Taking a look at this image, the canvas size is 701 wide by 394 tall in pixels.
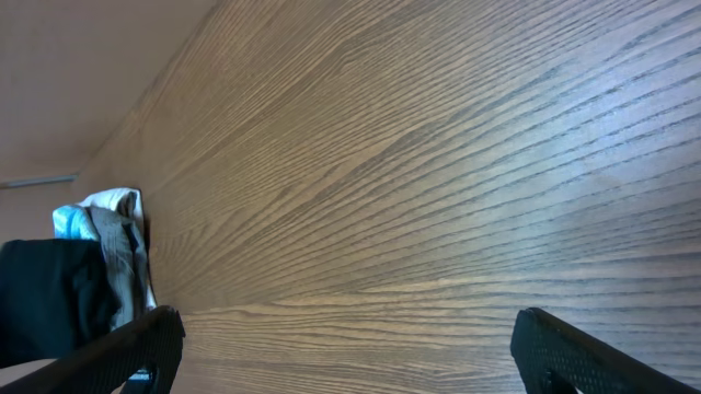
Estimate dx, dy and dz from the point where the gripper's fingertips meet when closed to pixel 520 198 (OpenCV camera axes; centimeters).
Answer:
(11.7, -3.3, 14.4)

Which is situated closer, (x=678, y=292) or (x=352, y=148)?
(x=678, y=292)

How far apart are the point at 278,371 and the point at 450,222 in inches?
11.55

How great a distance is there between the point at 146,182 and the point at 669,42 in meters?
0.69

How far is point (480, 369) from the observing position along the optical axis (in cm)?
26.6

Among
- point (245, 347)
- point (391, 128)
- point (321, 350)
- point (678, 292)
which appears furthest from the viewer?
point (245, 347)

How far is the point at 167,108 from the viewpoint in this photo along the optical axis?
0.55 metres

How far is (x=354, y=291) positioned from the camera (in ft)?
1.11

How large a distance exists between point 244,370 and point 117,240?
31.5 centimetres

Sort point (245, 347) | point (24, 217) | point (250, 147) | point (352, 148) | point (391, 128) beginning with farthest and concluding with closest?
point (24, 217), point (245, 347), point (250, 147), point (352, 148), point (391, 128)

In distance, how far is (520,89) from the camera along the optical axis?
233mm

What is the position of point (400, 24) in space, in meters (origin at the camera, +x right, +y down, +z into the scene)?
(0.043, -0.138, 0.285)

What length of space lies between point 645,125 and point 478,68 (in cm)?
10.4

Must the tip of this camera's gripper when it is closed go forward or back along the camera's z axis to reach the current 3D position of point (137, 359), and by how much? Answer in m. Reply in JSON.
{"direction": "back", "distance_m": 0.019}

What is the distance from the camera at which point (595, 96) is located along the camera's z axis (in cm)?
20.8

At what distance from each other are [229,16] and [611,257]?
17.72 inches

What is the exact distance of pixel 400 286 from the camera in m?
0.31

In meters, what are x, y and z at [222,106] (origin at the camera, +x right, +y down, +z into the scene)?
(-0.159, -0.114, 0.453)

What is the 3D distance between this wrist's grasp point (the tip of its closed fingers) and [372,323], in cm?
24.8

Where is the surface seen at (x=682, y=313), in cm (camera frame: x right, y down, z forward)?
(18.2, 6.4, 19.2)

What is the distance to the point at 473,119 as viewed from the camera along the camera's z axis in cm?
25.4

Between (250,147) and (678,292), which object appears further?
(250,147)

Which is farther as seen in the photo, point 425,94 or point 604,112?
point 425,94

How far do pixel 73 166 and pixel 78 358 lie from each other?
0.98 meters

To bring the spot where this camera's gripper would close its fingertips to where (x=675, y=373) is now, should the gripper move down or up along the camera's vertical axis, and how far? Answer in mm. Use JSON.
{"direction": "down", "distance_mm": 64}

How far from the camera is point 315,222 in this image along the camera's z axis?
1.193 ft

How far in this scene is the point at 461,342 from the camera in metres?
0.27
